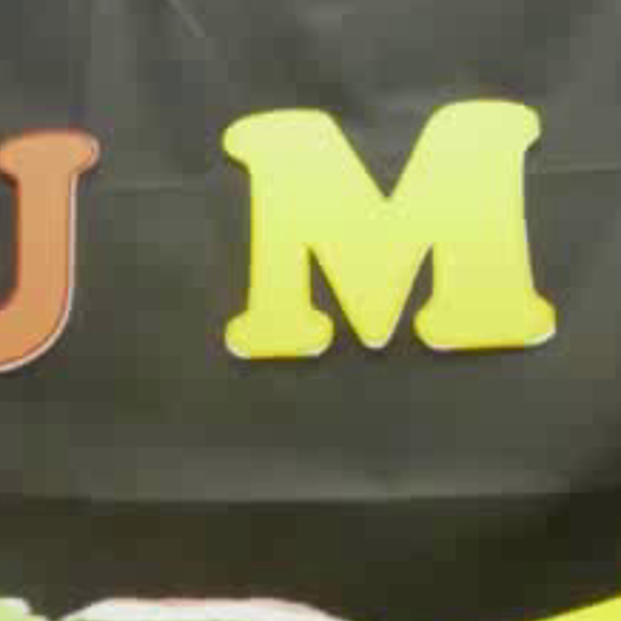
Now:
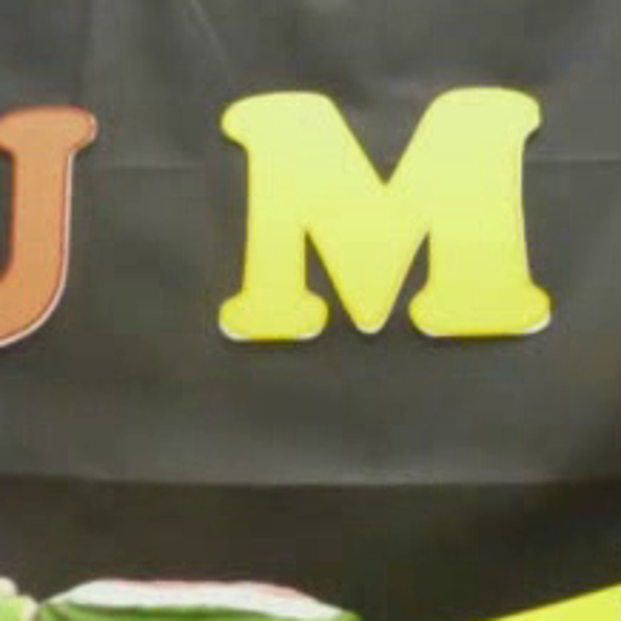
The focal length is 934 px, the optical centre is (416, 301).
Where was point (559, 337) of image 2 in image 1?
[565, 347]
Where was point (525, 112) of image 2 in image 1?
[524, 123]
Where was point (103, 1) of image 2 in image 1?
[102, 23]
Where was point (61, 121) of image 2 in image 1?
[63, 143]
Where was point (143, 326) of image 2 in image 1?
[151, 346]
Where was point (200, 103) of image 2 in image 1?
[201, 123]
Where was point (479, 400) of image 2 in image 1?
[487, 412]
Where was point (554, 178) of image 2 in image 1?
[555, 188]
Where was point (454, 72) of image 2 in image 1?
[452, 85]
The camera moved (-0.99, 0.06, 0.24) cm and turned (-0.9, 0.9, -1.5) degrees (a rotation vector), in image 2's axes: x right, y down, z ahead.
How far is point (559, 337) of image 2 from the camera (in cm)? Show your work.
Match in image 1: (565, 347)
Lens distortion: too large to triangulate
Depth ~ 101.0 cm
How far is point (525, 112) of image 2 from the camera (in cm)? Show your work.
Match in image 1: (524, 123)
Lens distortion: too large to triangulate
Depth ~ 103.4 cm
